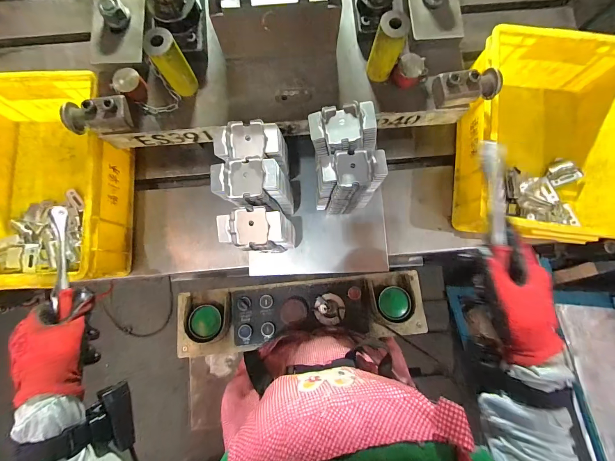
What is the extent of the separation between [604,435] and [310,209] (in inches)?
39.02

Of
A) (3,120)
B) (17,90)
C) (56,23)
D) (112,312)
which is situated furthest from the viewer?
(112,312)

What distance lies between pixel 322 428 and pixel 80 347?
304mm

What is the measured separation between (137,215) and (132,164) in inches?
4.04

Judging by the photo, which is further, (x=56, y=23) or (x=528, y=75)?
(x=56, y=23)

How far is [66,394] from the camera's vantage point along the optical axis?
324 millimetres

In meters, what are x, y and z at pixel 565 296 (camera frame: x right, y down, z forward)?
(0.710, 0.182, 0.828)

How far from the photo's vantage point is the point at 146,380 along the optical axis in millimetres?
1481

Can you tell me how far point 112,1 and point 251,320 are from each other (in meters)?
0.618

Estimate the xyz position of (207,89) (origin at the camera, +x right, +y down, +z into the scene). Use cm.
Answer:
(-16.2, -22.8, 48.8)

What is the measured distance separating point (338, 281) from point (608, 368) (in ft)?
2.642

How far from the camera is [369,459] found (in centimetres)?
23.6

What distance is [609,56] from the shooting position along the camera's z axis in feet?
1.778

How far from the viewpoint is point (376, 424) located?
25.5cm

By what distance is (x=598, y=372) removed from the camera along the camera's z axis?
0.830 metres

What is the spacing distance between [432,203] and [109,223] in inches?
23.71

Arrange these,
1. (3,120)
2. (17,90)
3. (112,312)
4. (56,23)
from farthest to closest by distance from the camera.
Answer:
(112,312) → (56,23) → (3,120) → (17,90)

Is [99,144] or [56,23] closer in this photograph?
[99,144]

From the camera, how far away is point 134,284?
1419 millimetres

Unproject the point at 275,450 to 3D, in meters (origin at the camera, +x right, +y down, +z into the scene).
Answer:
(-0.026, 0.177, 0.243)

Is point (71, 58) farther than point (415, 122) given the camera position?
Yes

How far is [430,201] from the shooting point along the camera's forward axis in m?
0.604

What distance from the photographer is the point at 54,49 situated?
2.085 ft
